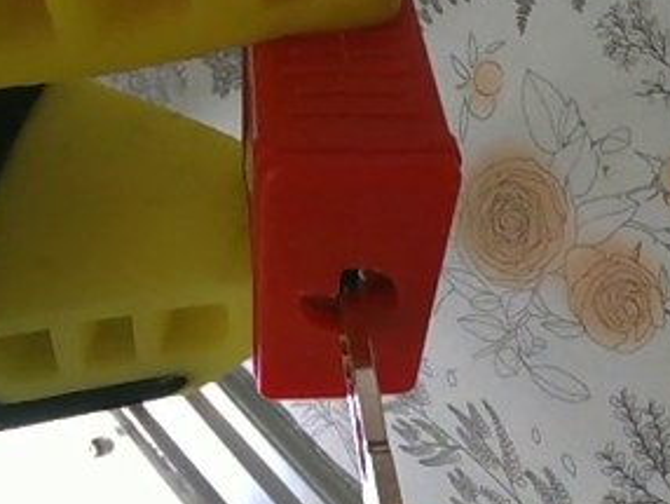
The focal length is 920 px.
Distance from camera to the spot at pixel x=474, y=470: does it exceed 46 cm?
nope

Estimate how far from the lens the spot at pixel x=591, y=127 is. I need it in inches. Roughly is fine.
10 in

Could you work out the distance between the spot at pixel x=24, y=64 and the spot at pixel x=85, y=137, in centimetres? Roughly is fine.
5 cm

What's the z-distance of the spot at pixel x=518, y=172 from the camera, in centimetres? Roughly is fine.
27 cm

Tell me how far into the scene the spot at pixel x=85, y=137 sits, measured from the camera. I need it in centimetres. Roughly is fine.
15 cm

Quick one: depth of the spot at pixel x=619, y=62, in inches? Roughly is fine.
10 in

